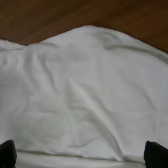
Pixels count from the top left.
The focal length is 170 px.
Query: The shirt at (60, 94) - right of the hand or not?
Result: no
Query: Determine the axial distance between the fingertips and the shirt at (60, 94). Round it.
Result: 0.21 m
